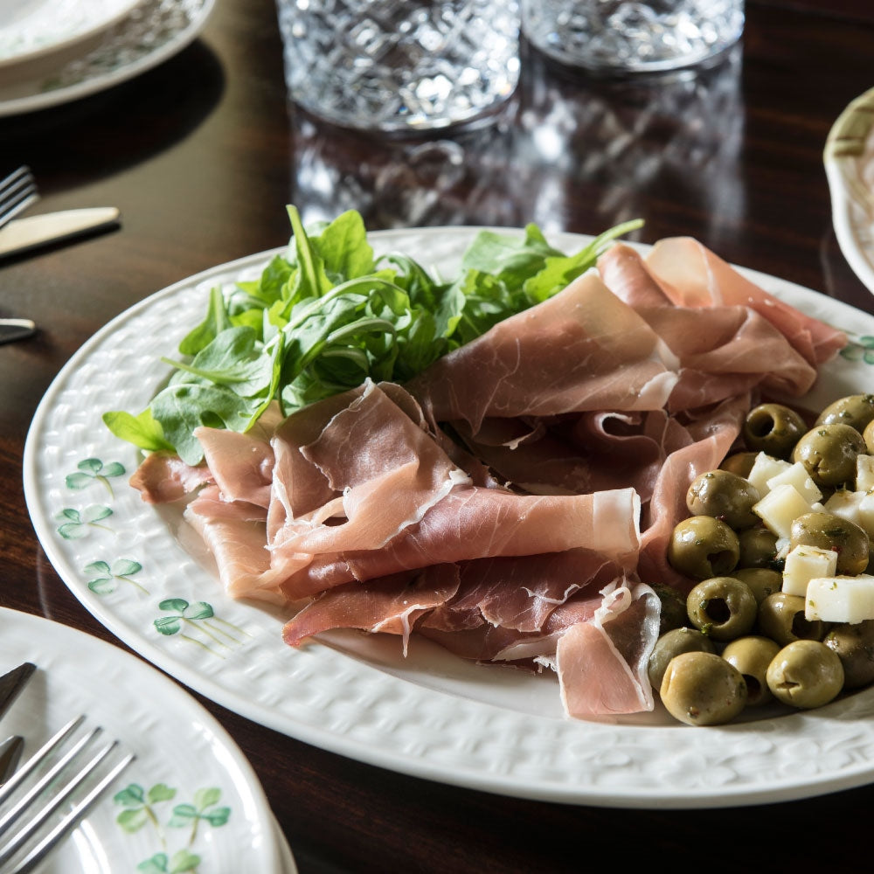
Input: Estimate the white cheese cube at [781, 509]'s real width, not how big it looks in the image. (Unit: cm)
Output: 1.3 centimetres
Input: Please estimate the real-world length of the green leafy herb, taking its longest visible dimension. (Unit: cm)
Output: 18.0 centimetres
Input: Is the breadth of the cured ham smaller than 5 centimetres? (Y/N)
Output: N
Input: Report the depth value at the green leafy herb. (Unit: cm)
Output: 51.7 centimetres
